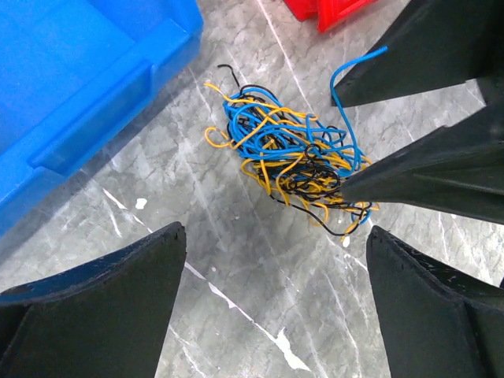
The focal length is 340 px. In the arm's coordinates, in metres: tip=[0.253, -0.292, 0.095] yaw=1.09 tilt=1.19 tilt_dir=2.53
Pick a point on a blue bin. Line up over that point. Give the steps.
Blue bin: at (66, 62)
Spot straight below the gripper: (240, 249)
Gap right in the image ≈ -0.118 m
Gap up in the image ≈ 0.109 m
Image right, in the arm's axes = (cos(yaw), sin(yaw)) = (cos(1.09), sin(1.09)) = (0.462, 0.887)
Image up, in the arm's axes = (-sin(yaw), cos(yaw)) = (-0.887, 0.462)
Move = gap right × image right + gap up × image up = -0.118 × (0.462, 0.887) + 0.109 × (-0.887, 0.462) = (-0.151, -0.054) m
Goal = tip + move = (0.253, -0.292) + (-0.151, -0.054) = (0.102, -0.346) m
Length of the move = √((-0.151)² + (-0.054)²) = 0.160 m
Lined up to begin with (within 0.02 m)? 0.160 ≥ 0.02, so no
